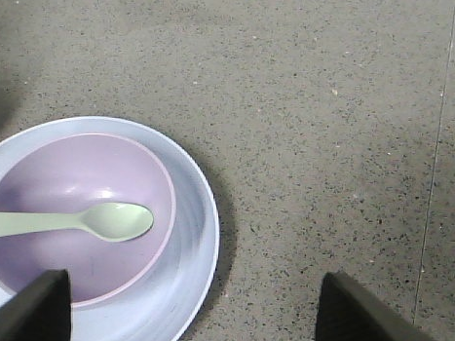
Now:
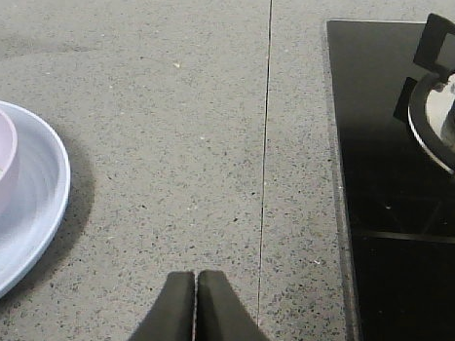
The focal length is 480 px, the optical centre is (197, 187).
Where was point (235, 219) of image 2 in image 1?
hidden
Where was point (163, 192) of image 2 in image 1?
[307, 259]
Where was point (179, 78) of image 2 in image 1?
[335, 109]
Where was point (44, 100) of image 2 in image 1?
[190, 118]
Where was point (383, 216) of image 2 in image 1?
out of view
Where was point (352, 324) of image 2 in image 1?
out of view
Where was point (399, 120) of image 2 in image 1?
out of view
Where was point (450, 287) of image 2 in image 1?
out of view
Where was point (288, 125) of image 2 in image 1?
out of view
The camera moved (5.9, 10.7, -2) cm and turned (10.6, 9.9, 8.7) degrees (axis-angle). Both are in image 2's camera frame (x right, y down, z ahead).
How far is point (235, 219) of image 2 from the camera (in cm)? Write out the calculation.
In image 1: hidden, so can't triangulate
Estimated depth ≈ 35.4 cm
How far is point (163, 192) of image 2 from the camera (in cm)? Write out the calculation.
In image 1: (307, 259)
Lens distortion: small
With the camera's turn undone = (307, 259) rotated by (-10.6, -9.9, -8.7) degrees = (242, 338)
Shift in y = 338 - 192 = 146 px
Pixels from centre = 338 - 187 = 151 px
Depth = (focal length × move down - pixels from centre × move ahead) / shift = (480 × 10.7 - 151 × (-2)) / 146 = (5136 - (-302)) / 146 = 5438 / 146 = 37.2 cm
